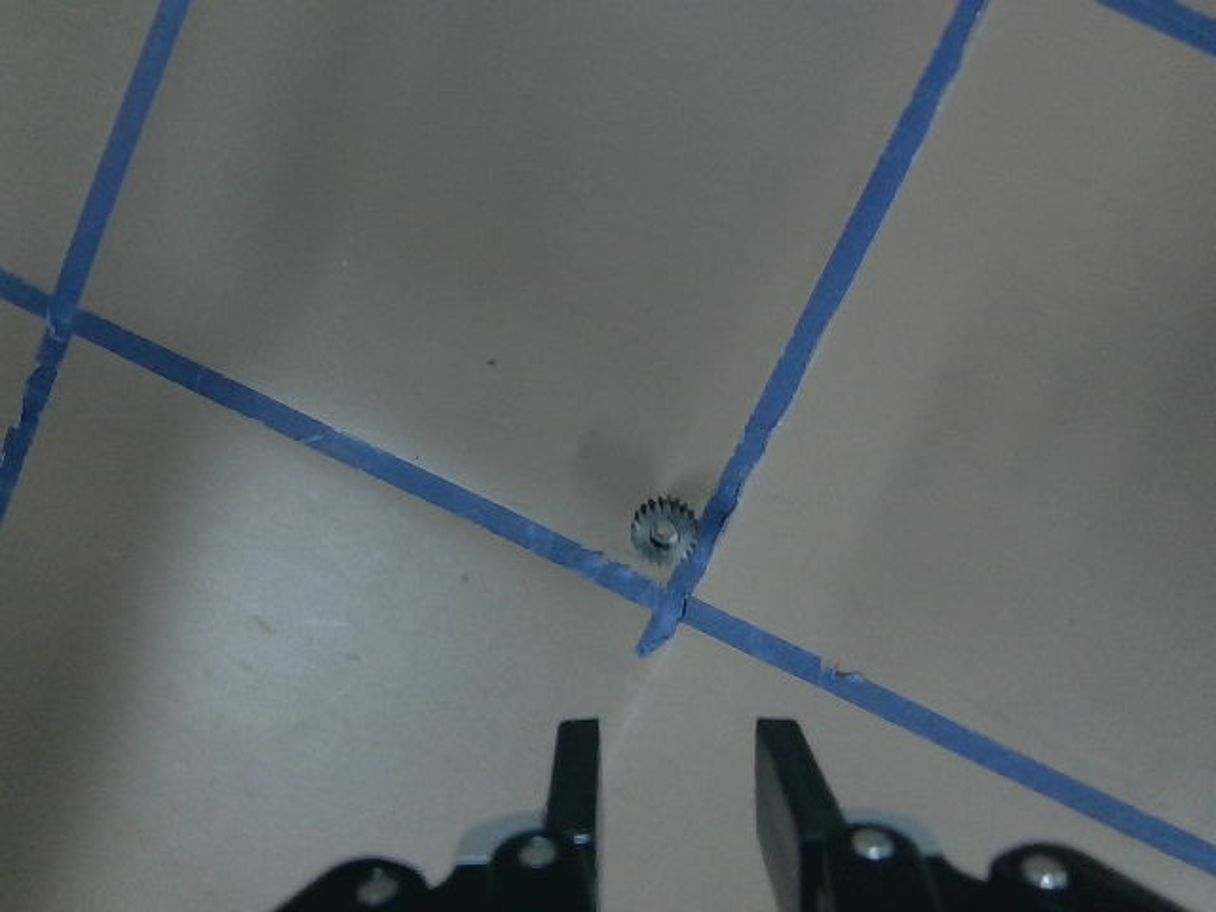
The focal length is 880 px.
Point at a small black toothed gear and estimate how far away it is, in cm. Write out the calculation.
Location: (665, 521)
Edge pixels: (664, 496), (664, 565)
Size in the image = 565 - 496 = 69 px
Actual size ~ 2.4 cm
Depth = focal length * actual size / size in the image = 880 * 2.4 / 69 = 30.6 cm
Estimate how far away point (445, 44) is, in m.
0.294
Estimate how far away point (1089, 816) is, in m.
0.303
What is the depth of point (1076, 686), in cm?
29.8
